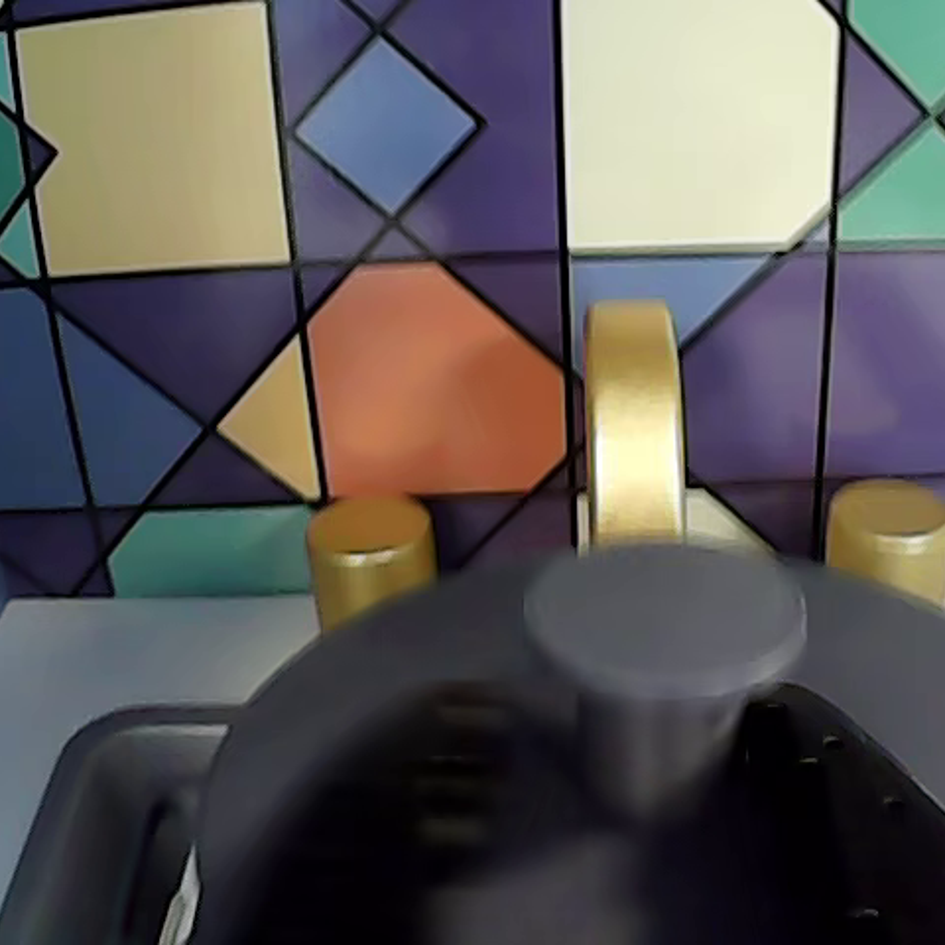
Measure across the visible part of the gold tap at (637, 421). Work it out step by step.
Physical size ≈ 1.7 cm
Edges: (585, 423), (681, 420)
Apparent size = √((681 - 585)² + (423 - 420)²) = 96 px
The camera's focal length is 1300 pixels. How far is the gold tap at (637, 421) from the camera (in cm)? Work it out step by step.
Depth = focal length · physical size / apparent size = 1300 · 1.7 / 96 = 23.0 cm
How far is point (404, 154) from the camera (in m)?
0.285
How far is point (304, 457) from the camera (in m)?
0.322
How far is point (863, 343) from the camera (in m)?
0.306
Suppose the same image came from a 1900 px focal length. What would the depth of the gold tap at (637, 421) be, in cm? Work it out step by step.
Depth = focal length · physical size / apparent size = 1900 · 1.7 / 96 = 33.6 cm
